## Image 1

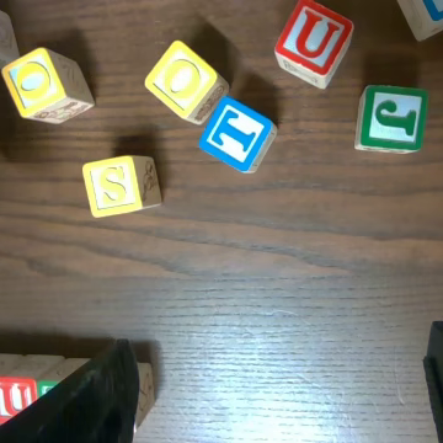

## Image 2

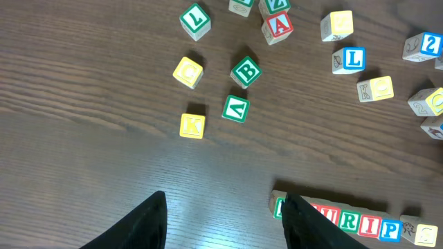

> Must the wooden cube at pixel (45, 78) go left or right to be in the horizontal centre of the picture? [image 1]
right
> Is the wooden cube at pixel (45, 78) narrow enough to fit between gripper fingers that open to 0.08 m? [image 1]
Yes.
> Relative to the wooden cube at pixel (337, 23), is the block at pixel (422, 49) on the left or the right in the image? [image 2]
right
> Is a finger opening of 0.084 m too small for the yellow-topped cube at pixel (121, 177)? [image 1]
No.
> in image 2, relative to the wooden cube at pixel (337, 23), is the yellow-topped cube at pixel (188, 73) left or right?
left
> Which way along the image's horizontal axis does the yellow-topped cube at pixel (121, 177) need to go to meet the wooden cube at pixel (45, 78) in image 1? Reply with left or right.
left
